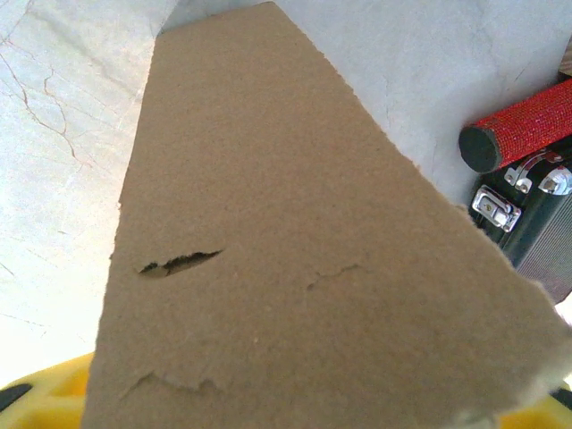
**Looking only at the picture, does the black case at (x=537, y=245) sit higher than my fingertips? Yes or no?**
Yes

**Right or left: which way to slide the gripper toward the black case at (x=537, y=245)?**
Right

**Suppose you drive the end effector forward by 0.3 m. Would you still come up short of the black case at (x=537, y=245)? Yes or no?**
No

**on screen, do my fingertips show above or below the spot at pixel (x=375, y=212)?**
Below

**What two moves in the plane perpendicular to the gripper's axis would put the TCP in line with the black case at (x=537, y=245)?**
Right by 0.222 m, down by 0.083 m

